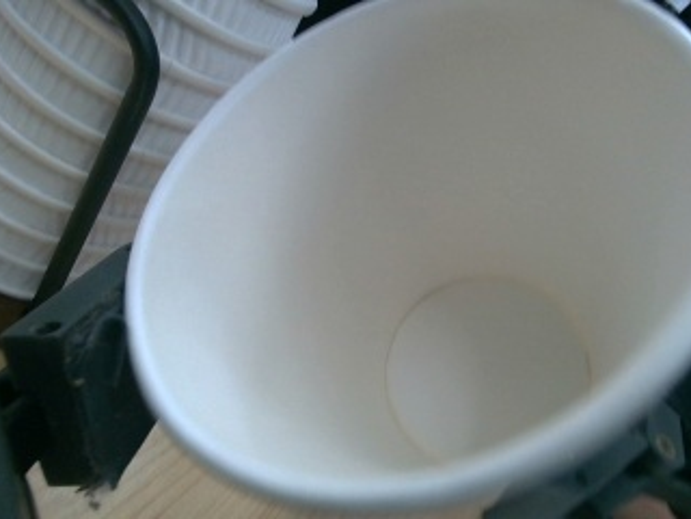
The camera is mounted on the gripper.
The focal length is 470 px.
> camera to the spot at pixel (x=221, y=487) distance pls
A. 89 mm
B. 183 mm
B
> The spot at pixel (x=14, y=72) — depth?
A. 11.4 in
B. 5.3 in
B
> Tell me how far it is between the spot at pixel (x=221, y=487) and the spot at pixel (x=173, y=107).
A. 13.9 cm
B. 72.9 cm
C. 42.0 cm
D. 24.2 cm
A
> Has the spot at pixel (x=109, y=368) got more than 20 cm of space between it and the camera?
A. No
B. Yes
A
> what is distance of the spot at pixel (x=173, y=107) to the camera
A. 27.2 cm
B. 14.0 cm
B
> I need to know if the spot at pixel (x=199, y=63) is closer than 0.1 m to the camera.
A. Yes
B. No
B
